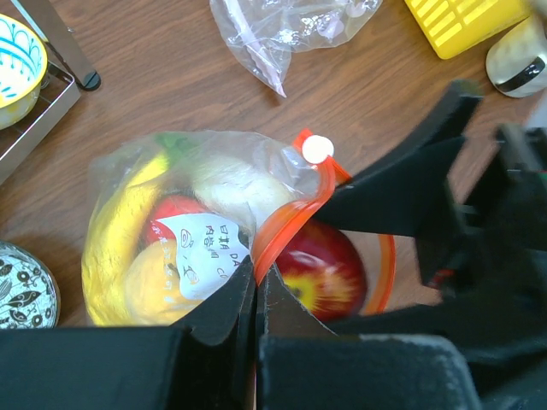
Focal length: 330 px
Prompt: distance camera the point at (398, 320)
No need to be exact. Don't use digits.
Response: Twelve centimetres.

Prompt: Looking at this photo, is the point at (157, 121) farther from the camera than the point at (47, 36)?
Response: Yes.

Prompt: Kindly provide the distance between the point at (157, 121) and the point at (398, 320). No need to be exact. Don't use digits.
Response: Thirty-one centimetres.

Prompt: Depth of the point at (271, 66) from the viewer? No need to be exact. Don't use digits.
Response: Thirty-five centimetres.

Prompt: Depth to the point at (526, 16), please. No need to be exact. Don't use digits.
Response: Thirty-seven centimetres.

